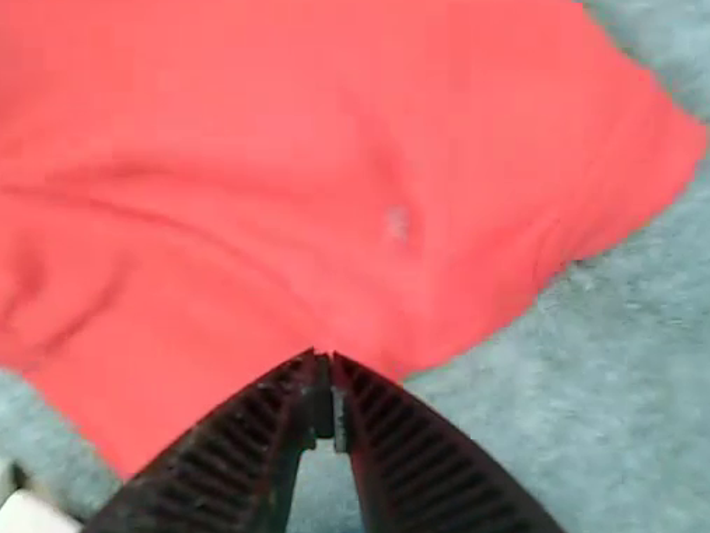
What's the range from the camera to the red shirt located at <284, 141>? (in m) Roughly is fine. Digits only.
0.19

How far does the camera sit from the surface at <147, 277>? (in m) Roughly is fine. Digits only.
0.21

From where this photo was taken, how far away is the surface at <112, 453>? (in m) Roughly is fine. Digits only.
0.23

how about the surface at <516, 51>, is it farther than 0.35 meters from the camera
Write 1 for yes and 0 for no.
0

